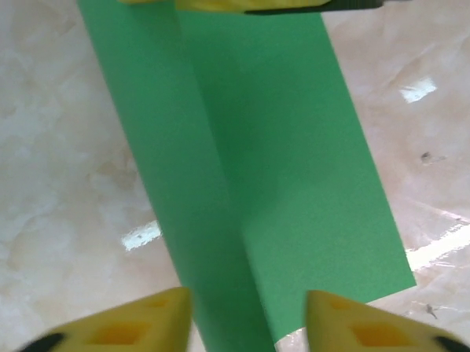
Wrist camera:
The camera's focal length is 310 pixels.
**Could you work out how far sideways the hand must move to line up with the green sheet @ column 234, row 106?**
Left by 0.3 in

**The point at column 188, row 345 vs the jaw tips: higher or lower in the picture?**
Lower

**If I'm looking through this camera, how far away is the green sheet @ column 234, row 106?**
6.1 in

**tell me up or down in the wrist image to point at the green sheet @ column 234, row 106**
Up

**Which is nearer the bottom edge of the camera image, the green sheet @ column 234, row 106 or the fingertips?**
The fingertips

